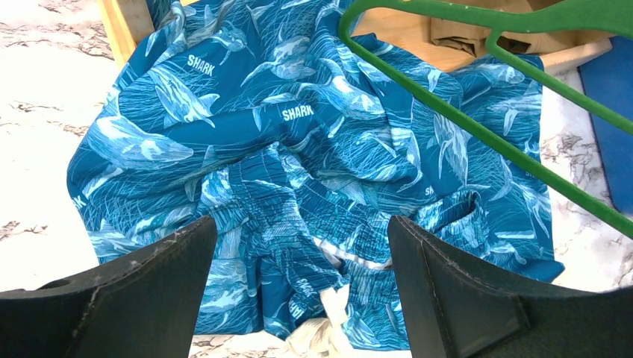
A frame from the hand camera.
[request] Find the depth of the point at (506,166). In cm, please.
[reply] Roughly 35.4 cm.
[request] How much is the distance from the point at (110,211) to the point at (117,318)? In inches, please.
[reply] I'd say 7.6 in.
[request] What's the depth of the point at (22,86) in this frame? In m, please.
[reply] The point at (22,86) sits about 0.266 m away.
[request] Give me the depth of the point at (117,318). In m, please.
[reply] About 0.074 m from the camera.
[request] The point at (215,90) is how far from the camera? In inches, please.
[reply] Roughly 10.7 in.
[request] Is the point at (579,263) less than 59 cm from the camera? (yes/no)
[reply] yes
